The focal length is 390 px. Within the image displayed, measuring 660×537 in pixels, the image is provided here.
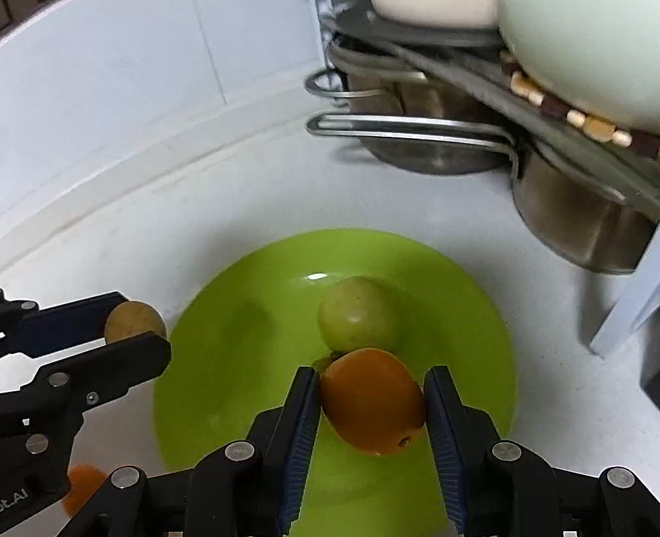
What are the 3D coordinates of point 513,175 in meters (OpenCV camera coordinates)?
(0.139, -0.072, 0.271)

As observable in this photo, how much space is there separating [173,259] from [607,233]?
0.35 meters

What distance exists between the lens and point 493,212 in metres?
0.30

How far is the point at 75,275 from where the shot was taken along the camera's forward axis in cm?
35.2

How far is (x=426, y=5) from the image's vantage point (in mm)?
235

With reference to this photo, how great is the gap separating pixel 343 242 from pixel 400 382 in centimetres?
18.1

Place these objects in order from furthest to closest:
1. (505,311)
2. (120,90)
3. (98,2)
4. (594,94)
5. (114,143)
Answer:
(114,143) → (120,90) → (98,2) → (505,311) → (594,94)

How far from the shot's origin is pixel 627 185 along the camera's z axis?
0.13 metres

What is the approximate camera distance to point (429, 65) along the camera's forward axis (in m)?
0.23

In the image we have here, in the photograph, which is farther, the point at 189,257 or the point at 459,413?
the point at 189,257

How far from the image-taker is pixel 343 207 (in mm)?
337

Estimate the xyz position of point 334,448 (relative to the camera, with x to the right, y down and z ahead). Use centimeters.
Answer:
(0.1, 10.0, 20.2)

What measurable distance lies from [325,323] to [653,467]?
221 millimetres

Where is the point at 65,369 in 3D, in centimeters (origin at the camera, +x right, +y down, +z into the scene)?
(-8.6, 3.2, 10.2)

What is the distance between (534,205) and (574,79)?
134mm

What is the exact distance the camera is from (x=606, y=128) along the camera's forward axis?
0.15 metres

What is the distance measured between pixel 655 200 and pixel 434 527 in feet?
0.59

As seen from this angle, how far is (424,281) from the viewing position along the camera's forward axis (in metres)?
0.25

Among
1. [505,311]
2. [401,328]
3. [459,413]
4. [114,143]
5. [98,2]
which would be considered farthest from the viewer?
[114,143]

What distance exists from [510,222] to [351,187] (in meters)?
0.14

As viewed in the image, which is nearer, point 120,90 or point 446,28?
point 446,28

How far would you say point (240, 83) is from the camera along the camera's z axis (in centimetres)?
41.3

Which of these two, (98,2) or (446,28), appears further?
(98,2)
